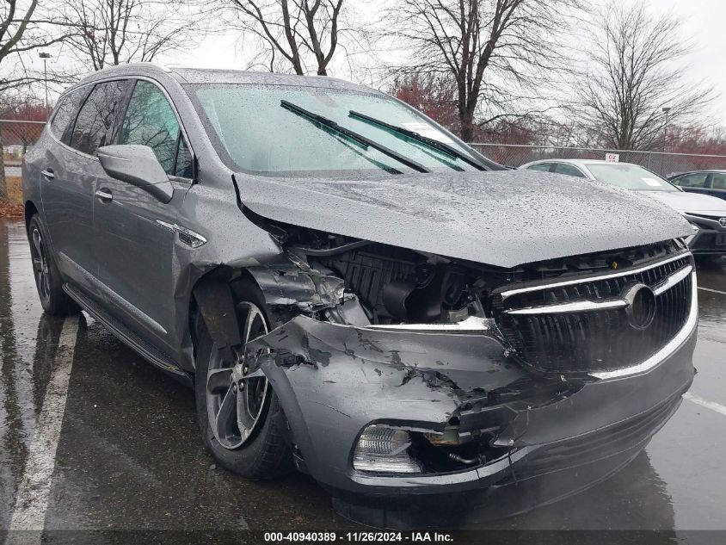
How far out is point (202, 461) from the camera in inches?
122

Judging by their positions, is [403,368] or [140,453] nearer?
[403,368]

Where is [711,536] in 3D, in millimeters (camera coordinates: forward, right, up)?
(2563, 1339, -1014)

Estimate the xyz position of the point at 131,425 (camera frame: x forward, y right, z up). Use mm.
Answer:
(3489, -1212, -800)

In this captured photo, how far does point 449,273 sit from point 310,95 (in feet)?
6.26

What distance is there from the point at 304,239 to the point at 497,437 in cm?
105

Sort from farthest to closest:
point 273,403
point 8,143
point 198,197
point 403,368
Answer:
point 8,143 > point 198,197 > point 273,403 > point 403,368

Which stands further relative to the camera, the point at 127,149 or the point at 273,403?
the point at 127,149

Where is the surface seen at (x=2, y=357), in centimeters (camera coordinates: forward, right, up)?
(454, -246, -58)

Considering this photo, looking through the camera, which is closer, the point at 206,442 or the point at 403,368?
the point at 403,368

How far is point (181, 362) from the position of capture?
3.18 m

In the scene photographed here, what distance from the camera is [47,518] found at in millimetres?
2597

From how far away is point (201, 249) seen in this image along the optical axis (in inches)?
112

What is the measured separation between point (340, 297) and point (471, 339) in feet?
1.66

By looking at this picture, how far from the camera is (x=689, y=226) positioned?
9.50ft

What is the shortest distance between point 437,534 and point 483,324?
89 cm

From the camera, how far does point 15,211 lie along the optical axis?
13.4 meters

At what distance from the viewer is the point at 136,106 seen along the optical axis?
3868 mm

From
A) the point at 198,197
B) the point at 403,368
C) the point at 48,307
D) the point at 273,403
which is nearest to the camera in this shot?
the point at 403,368

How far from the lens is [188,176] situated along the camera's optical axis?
10.3ft

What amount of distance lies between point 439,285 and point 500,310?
0.79 feet

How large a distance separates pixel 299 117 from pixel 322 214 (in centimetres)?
122

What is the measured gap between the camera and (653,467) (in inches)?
124
